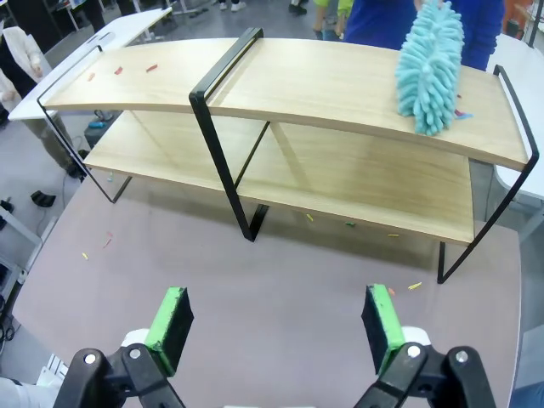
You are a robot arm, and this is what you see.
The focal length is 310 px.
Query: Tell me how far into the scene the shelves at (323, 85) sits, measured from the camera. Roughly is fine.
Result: Depth: 35 centimetres.
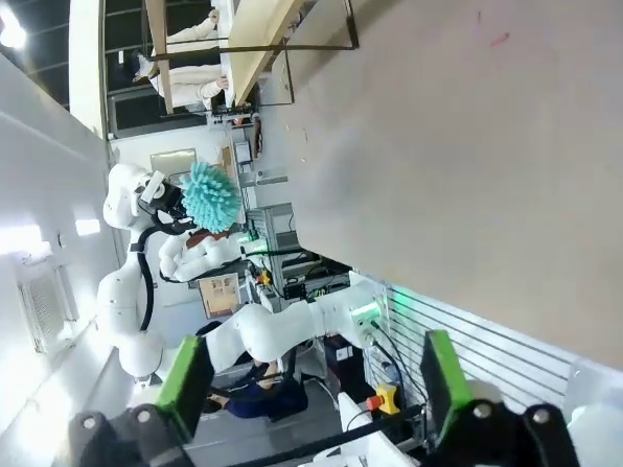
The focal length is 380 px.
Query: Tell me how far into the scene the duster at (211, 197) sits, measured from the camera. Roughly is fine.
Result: Depth: 63 centimetres.
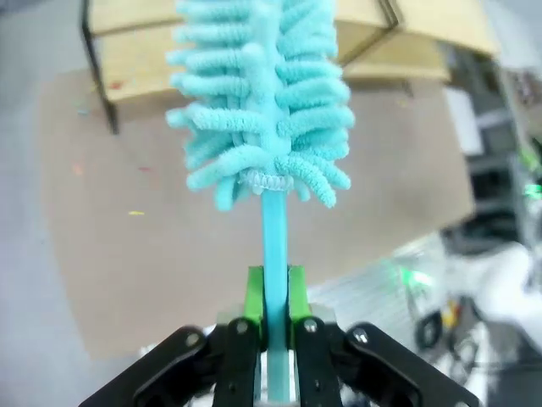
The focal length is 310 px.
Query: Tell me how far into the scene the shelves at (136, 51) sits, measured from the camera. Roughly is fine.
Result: Depth: 42 centimetres.
